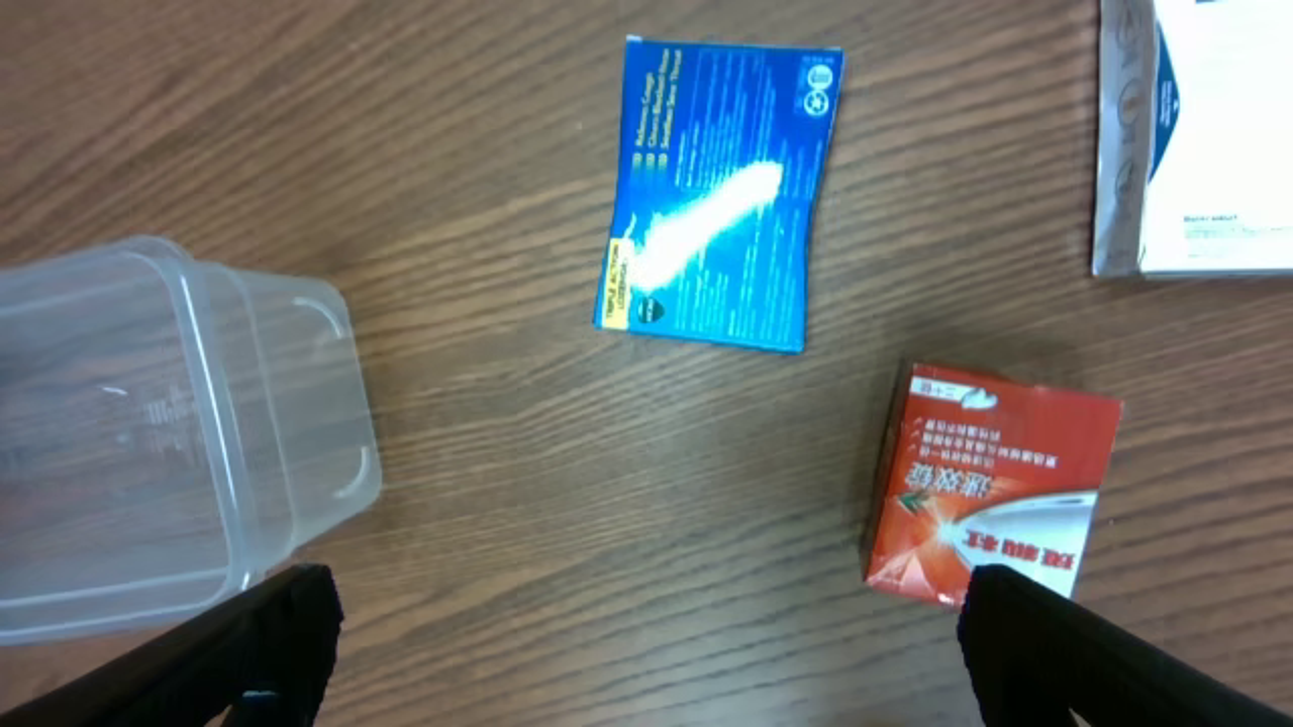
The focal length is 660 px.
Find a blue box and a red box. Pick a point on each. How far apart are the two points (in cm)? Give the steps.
Blue box: at (730, 104), depth ≈ 24.2 cm
Red box: at (1003, 443), depth ≈ 23.0 cm
Gap across the image ≈ 15.6 cm
Depth gap = 24.2 − 23.0 = 1.2 cm
Straight-line distance = √(gap across the image² + depth gap²) = √(15.6² + 1.2²) = 15.6 cm
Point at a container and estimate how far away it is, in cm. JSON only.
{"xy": [164, 360], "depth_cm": 33.9}
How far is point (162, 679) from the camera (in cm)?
6.3
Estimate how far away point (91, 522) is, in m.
0.357
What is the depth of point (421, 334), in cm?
30.8
